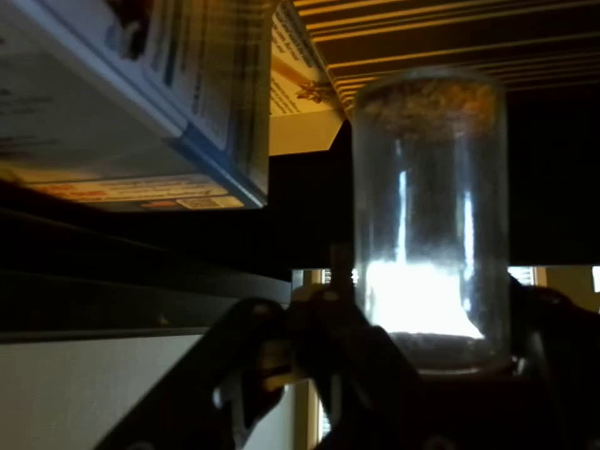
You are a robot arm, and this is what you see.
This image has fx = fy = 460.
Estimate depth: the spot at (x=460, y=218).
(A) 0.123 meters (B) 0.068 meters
(A)

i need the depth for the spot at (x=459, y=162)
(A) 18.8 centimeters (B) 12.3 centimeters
(B)

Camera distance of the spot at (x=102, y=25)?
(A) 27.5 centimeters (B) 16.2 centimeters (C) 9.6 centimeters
(C)

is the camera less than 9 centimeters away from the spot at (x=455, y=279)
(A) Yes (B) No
(B)

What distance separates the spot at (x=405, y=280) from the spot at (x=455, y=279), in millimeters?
13 millimeters

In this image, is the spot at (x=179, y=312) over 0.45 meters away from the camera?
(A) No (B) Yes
(A)

